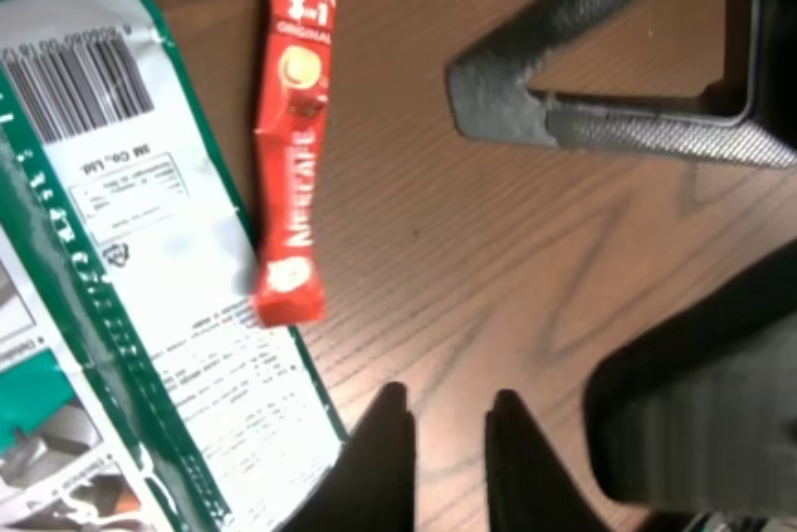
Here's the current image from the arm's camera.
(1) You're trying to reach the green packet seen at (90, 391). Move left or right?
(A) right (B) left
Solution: (B)
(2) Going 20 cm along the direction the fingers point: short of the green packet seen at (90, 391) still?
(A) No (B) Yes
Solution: (A)
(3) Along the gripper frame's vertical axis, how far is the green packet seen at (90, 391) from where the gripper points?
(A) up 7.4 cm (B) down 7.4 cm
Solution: (B)
